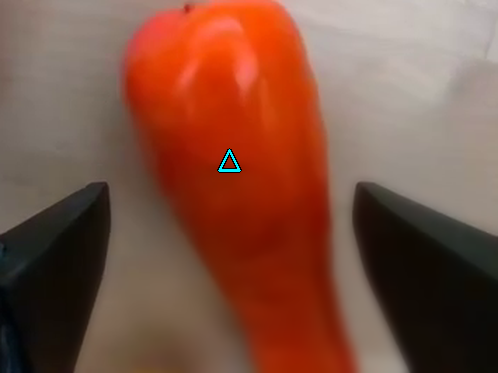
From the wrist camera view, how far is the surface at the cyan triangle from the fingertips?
I estimate 1.3 cm.

